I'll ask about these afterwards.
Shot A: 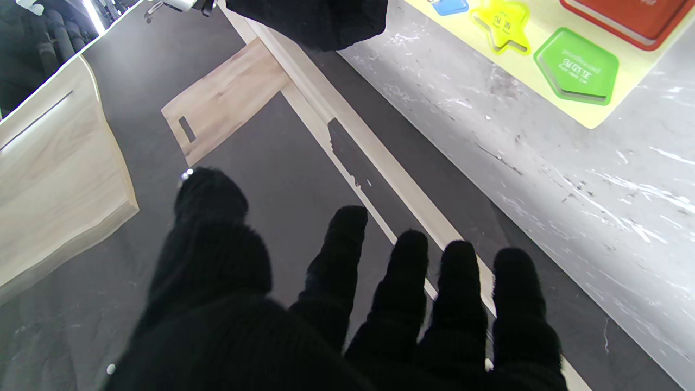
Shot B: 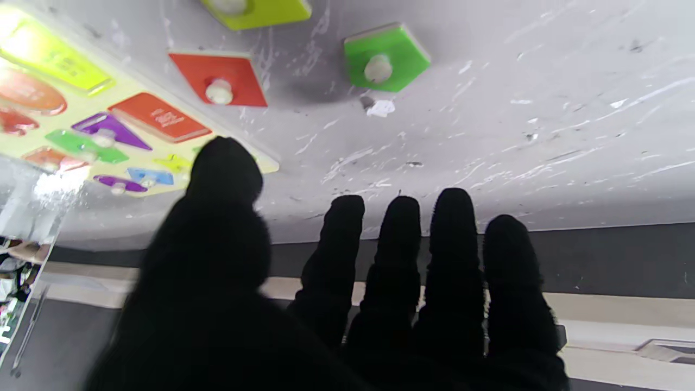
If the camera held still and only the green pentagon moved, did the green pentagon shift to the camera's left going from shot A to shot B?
yes
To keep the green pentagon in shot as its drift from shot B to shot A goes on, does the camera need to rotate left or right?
right
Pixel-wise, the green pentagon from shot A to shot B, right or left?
left
